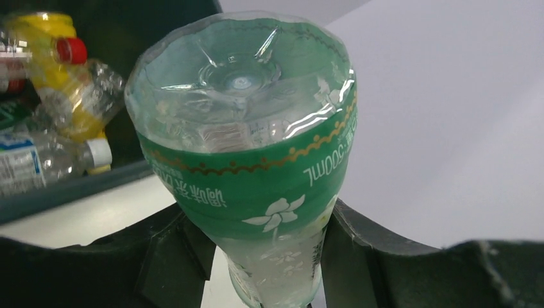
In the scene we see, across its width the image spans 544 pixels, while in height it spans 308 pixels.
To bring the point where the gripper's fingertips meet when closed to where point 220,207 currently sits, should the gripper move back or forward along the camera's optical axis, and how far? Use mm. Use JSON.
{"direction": "back", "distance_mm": 75}

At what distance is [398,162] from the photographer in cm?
74.5

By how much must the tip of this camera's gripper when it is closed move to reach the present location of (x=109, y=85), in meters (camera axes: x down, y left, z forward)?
(-0.103, 0.197, 0.185)

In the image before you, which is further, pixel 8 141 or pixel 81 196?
pixel 8 141

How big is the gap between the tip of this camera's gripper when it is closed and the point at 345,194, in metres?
0.71

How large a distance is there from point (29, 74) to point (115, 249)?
1.243 ft

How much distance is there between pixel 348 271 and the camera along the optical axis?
74 mm

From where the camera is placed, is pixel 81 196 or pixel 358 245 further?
pixel 81 196

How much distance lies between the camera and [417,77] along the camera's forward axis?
692 millimetres

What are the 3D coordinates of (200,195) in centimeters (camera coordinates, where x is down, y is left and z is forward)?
(1.0, 2.0, 7.3)

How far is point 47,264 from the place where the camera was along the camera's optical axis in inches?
1.64

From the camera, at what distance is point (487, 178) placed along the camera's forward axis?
26.46 inches

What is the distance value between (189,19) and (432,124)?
2.055 ft

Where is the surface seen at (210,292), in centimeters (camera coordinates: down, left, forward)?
(29.3, 14.2, 60.2)

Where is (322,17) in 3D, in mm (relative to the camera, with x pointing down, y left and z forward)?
(-362, -120, 718)

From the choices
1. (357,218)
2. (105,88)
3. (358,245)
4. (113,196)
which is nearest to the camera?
(358,245)

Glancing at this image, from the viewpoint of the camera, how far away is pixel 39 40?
1.032 feet

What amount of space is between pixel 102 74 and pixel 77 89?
0.107 ft

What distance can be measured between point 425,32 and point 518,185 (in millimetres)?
427

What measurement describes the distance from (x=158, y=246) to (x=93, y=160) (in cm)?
27.4

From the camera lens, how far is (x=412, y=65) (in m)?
0.69

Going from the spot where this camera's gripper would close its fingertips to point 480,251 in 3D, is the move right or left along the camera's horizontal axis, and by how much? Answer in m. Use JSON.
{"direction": "right", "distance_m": 0.029}

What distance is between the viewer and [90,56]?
397mm

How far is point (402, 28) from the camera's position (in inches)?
27.02

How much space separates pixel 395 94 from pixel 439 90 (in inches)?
3.92

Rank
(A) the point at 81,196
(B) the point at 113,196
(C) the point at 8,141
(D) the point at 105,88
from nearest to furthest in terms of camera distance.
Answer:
(A) the point at 81,196 → (C) the point at 8,141 → (D) the point at 105,88 → (B) the point at 113,196
